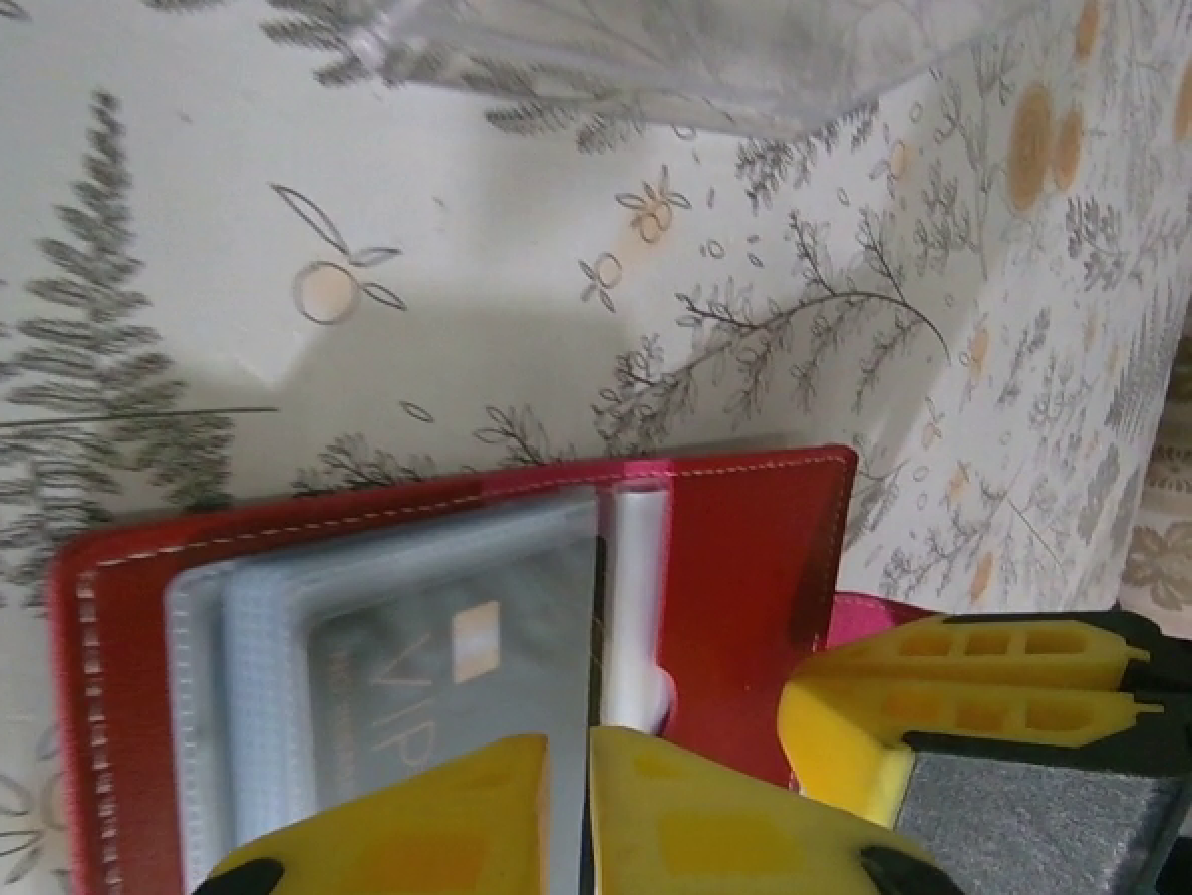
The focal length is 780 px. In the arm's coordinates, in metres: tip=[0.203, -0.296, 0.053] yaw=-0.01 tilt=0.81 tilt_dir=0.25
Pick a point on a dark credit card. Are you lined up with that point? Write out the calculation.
Dark credit card: pixel (430, 673)
Spot straight below the gripper: (447, 696)
Offset right in the image ~ -0.002 m
Offset up in the image ~ 0.004 m
Image right, in the arm's axes = (cos(yaw), sin(yaw)) = (cos(-0.01), sin(-0.01)) = (1.000, -0.010)
Image up, in the arm's axes = (-sin(yaw), cos(yaw)) = (0.010, 1.000)
Move = offset right * image right + offset up * image up = -0.002 * (1.000, -0.010) + 0.004 * (0.010, 1.000) = (-0.002, 0.004) m
New position = tip + move = (0.203, -0.296) + (-0.002, 0.004) = (0.201, -0.292) m
Distance to move = sqrt((-0.002)**2 + 0.004**2) = 0.004 m
Lined up (within 0.02 m)? 0.004 < 0.02, so yes
